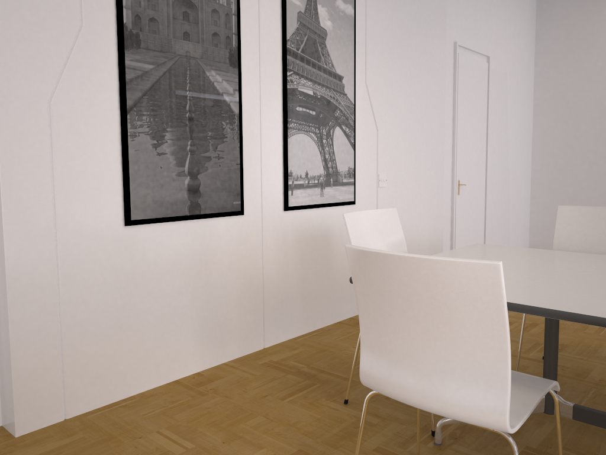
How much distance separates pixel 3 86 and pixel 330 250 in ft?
7.71

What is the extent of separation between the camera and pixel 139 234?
105 inches

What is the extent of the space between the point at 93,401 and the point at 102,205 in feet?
3.12

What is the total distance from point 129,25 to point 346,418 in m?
2.14

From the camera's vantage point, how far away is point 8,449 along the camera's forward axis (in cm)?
218

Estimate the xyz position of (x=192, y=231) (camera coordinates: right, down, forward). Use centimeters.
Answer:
(-62, 9, 292)

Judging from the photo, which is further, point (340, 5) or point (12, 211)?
point (340, 5)

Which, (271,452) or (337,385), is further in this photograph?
(337,385)

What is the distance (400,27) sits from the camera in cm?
439

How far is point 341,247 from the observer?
394 cm

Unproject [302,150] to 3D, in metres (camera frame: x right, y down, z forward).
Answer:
(0.00, -0.44, 3.54)

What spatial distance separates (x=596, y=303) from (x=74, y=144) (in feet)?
7.21

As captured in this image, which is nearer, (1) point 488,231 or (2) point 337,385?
(2) point 337,385

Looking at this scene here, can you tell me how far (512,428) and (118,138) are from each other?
2091mm

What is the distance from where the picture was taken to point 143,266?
8.87ft

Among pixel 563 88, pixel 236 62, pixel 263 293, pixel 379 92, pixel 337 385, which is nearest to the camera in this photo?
pixel 337 385

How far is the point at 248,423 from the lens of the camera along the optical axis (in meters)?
2.40

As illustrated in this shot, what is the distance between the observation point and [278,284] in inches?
136

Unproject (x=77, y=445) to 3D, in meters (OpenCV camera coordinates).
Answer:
(-0.95, 0.97, 2.21)

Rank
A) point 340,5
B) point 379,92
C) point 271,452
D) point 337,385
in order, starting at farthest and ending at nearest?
point 379,92 → point 340,5 → point 337,385 → point 271,452

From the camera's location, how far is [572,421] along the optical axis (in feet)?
7.83

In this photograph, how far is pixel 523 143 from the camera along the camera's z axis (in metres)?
7.11

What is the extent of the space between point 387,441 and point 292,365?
97cm
